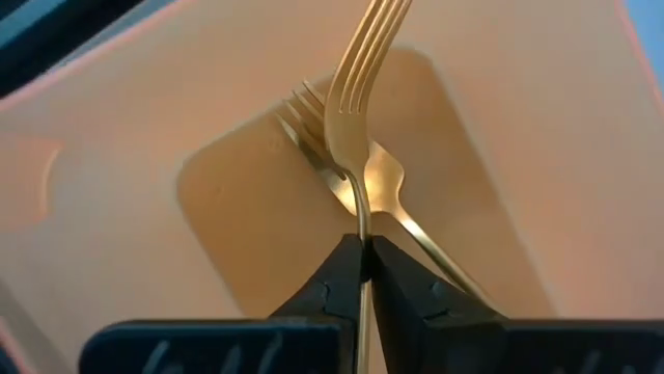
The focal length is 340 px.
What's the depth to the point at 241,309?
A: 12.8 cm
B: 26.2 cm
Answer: A
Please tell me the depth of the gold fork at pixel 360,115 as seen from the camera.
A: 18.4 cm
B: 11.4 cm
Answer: B
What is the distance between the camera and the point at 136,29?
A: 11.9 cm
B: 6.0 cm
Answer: A
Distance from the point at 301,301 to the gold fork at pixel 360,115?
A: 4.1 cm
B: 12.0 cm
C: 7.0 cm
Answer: C
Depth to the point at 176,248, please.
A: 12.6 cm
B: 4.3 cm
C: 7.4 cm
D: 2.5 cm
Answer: A
